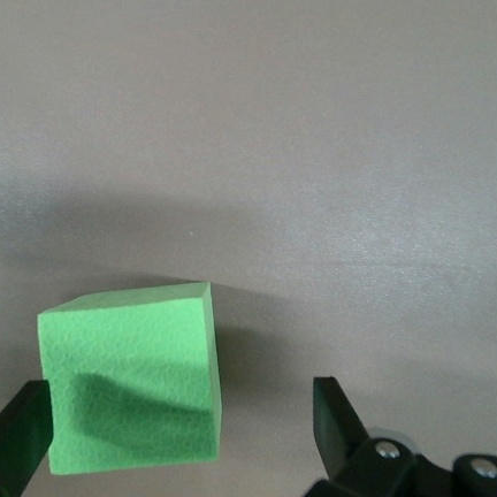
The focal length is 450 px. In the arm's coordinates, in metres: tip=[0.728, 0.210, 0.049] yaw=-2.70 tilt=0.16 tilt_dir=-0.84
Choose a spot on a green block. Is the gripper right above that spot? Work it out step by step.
Green block: pixel (130, 364)
Where the gripper would land: (184, 384)
Offset right in the picture ~ -0.017 m
Offset up in the picture ~ 0.010 m
Picture right, in the arm's axes = (cos(yaw), sin(yaw)) = (cos(-2.70), sin(-2.70)) = (-0.904, -0.427)
Picture up, in the arm's axes = (-sin(yaw), cos(yaw)) = (0.427, -0.904)
Move = offset right * picture right + offset up * picture up = -0.017 * (-0.904, -0.427) + 0.010 * (0.427, -0.904) = (0.020, -0.002) m
Goal = tip + move = (0.728, 0.210) + (0.020, -0.002) = (0.748, 0.208) m
Distance to move = sqrt(0.020**2 + (-0.002)**2) = 0.02010 m
Lined up (within 0.02 m)? 0.02010 >= 0.02, so no
